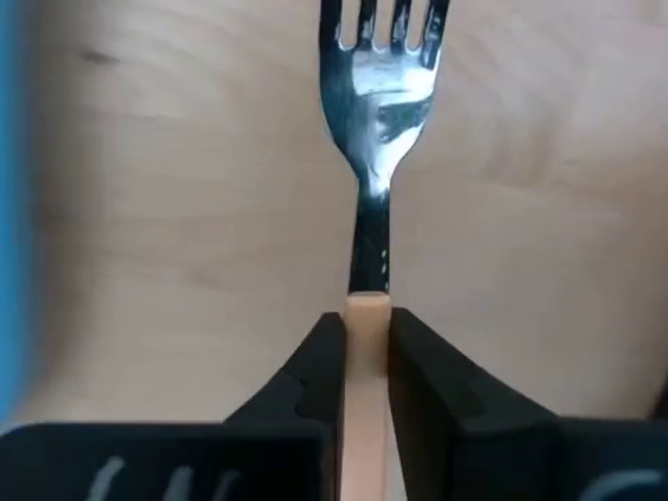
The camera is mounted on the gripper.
Tell me the distance from the viewpoint to the fork seen at 370,166. (in cm)
Answer:
The camera is separated from the fork seen at 370,166 by 10.3 centimetres.
Please estimate how far the fork seen at 370,166 lies from the spot at pixel 441,206. (in cm)
Answer:
The real-world distance between the fork seen at 370,166 and the spot at pixel 441,206 is approximately 3.5 centimetres.
Checking: how far is the spot at pixel 493,159 from my camera right now, in cm?
Answer:
In camera coordinates, the spot at pixel 493,159 has a depth of 12.5 centimetres.
Using depth, how far is the spot at pixel 493,159 from the spot at pixel 183,233, in cm?
Answer:
The 3D distance between the spot at pixel 493,159 and the spot at pixel 183,233 comes to 8.9 centimetres.
Estimate the camera's range to the spot at pixel 227,343. (in cm)
Answer:
The distance from the camera to the spot at pixel 227,343 is 13.9 centimetres.
Distance from the spot at pixel 562,93 to the spot at pixel 73,393, in cm?
Answer:
The actual distance between the spot at pixel 73,393 and the spot at pixel 562,93 is close to 17.2 centimetres.
Depth of the spot at pixel 73,393 from the viewer, in cm?
Answer:
Looking through the camera, the spot at pixel 73,393 is about 14.3 centimetres away.
